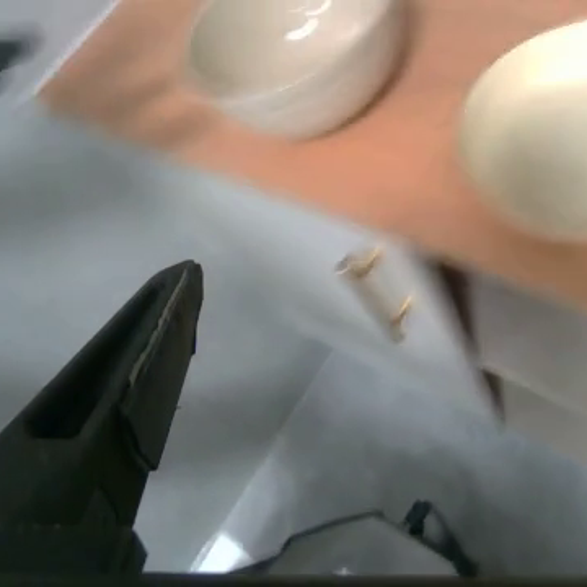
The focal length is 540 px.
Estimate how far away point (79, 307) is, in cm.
67.2
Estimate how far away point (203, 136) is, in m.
0.381
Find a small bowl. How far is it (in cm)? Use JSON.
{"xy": [292, 57], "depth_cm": 39.4}
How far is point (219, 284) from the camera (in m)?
0.845
